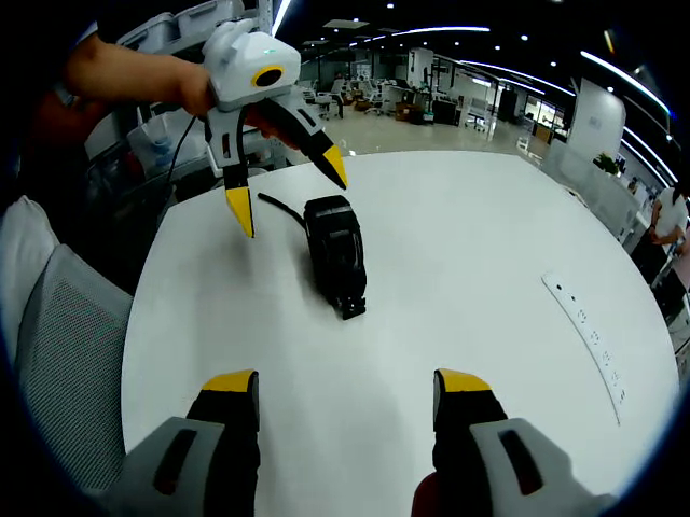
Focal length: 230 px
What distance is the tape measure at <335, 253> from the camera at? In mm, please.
193 millimetres

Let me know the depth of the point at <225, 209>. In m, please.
0.36 metres

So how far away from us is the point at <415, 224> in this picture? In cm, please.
31 centimetres

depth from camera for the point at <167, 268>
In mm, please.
262 millimetres

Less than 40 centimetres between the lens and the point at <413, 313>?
Yes

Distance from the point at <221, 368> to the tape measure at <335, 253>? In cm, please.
15 centimetres

